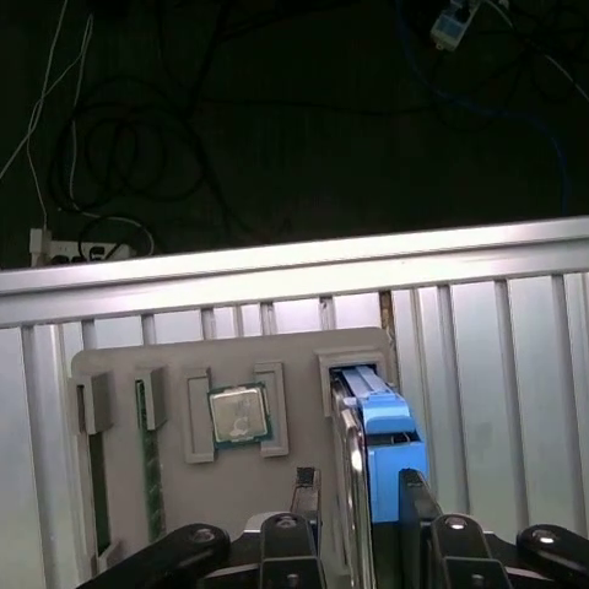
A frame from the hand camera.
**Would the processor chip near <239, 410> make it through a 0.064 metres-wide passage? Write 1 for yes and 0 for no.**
1

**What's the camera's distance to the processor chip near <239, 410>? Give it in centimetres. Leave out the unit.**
30.2

